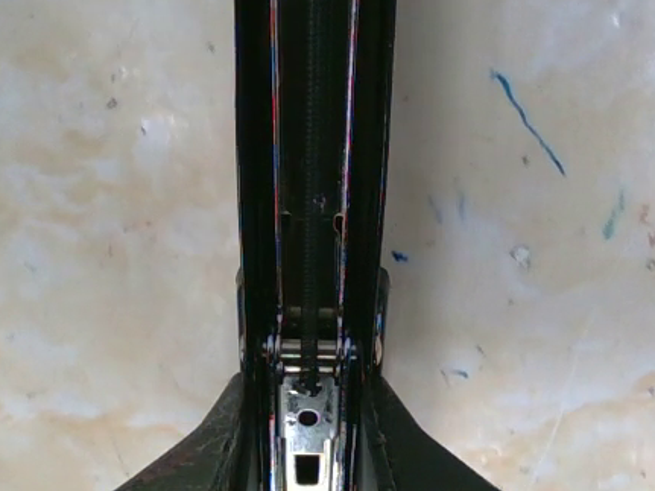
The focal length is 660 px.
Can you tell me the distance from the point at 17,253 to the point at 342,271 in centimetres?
9.7

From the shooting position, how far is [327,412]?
127 millimetres

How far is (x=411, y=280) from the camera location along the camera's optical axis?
14.7 cm

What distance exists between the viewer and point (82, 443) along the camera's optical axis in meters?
0.199

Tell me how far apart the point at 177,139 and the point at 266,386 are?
0.185ft

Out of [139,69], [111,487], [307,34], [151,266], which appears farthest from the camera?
[111,487]

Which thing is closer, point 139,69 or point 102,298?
point 139,69

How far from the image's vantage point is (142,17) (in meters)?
0.132

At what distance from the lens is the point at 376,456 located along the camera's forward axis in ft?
0.328

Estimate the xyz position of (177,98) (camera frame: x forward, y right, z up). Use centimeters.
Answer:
(13.8, -3.1, 3.0)

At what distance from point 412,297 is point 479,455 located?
0.051 m

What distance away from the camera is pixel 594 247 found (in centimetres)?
13.4

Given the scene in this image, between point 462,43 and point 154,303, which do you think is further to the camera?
point 154,303

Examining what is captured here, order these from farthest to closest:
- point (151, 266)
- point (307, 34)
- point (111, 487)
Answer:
point (111, 487) → point (151, 266) → point (307, 34)

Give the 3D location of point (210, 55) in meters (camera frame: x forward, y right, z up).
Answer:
(0.132, -0.023, 0.037)

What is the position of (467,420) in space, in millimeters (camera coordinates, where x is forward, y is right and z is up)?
(162, 35, -44)

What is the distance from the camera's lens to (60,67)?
140mm

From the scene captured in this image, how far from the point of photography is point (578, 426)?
6.14 inches

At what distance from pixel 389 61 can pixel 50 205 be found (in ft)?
0.309

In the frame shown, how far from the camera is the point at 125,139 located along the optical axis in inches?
5.71

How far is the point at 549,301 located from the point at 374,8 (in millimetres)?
74

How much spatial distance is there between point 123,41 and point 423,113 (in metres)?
0.061
